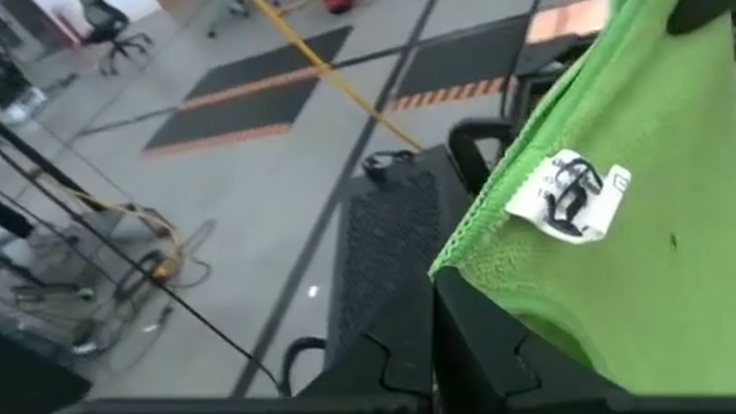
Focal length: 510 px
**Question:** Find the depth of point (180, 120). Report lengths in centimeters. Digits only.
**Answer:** 371.0

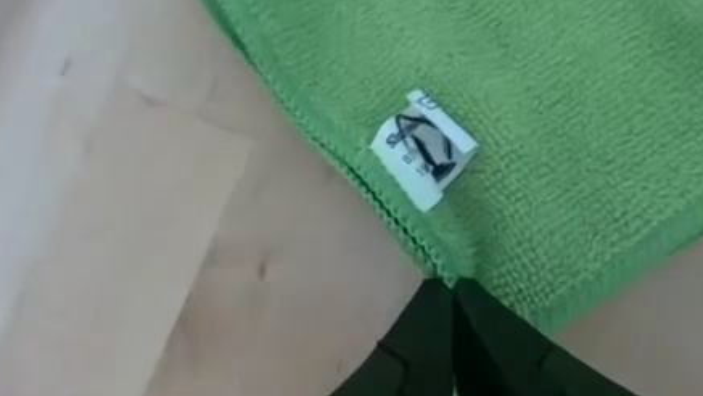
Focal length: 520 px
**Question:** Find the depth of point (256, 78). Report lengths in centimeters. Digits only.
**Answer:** 14.9

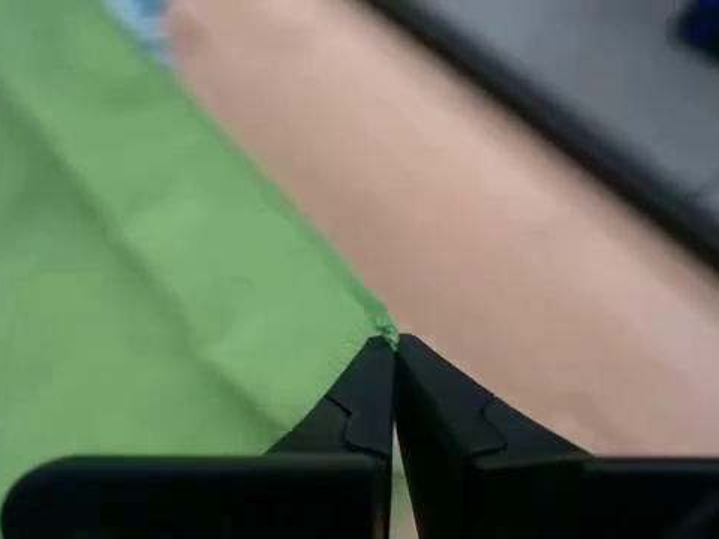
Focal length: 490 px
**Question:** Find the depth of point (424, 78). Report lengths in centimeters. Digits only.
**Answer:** 31.8

